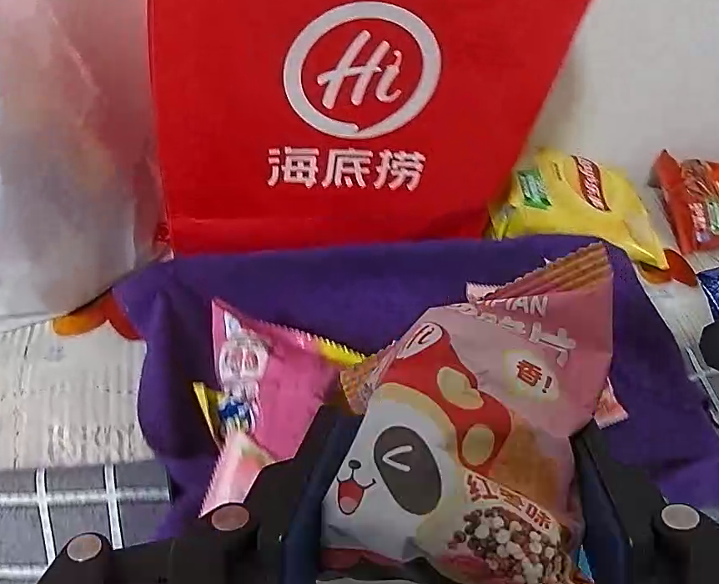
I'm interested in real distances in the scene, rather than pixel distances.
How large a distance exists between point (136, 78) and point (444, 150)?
220 mm

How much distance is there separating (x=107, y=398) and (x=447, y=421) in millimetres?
265

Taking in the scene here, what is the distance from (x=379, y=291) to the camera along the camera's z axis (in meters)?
0.347

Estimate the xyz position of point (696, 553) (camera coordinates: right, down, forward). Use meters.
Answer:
(0.046, 0.039, 0.055)

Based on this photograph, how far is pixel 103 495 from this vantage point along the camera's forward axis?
0.773ft

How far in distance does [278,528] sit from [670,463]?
307 millimetres

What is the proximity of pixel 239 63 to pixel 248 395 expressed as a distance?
16.1 centimetres

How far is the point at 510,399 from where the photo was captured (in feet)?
0.295

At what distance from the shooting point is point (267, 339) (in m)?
0.246

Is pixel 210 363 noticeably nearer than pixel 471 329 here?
No

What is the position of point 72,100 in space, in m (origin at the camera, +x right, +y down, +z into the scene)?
(-0.166, -0.104, 0.242)

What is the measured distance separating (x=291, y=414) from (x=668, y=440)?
25.1 centimetres

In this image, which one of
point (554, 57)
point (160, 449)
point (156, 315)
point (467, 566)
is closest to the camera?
point (467, 566)

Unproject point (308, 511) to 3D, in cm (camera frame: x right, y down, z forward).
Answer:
(-1.0, 3.7, 8.1)

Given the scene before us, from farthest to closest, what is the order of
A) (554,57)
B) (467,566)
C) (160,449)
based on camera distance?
(554,57) > (160,449) > (467,566)

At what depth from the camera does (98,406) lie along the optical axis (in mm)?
276

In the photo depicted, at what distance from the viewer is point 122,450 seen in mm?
263

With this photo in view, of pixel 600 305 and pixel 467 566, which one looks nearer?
pixel 467 566

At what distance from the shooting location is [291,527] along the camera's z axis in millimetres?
75

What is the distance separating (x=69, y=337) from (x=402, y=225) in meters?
0.240

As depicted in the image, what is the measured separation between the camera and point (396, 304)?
34.8cm

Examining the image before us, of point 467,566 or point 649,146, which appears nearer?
point 467,566

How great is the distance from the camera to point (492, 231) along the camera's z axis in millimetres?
387
